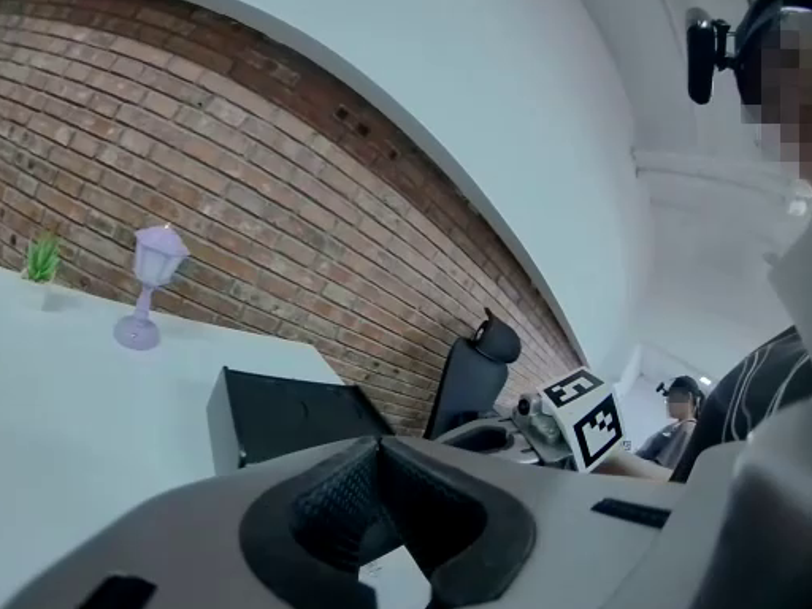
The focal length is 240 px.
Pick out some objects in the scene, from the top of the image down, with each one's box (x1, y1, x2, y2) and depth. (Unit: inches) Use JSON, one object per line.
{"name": "black office chair", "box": [423, 309, 522, 439], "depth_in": 32.9}
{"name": "black box", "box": [208, 368, 393, 474], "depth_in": 9.3}

